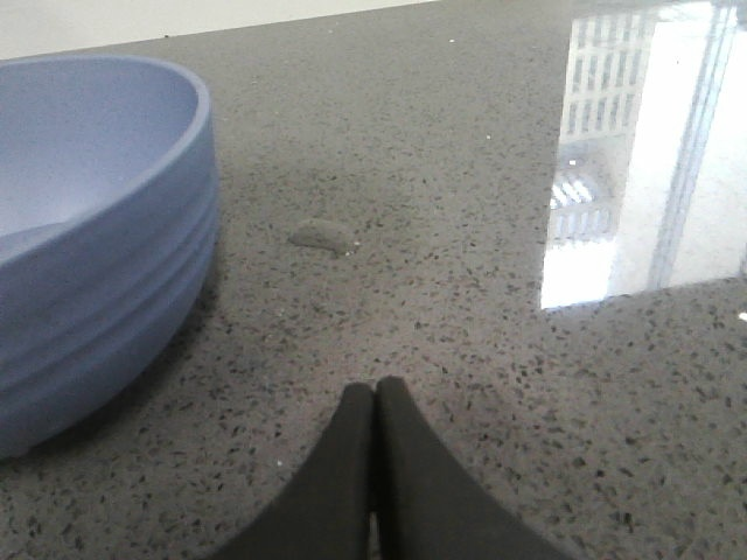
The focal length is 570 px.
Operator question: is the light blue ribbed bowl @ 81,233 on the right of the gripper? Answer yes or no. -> No.
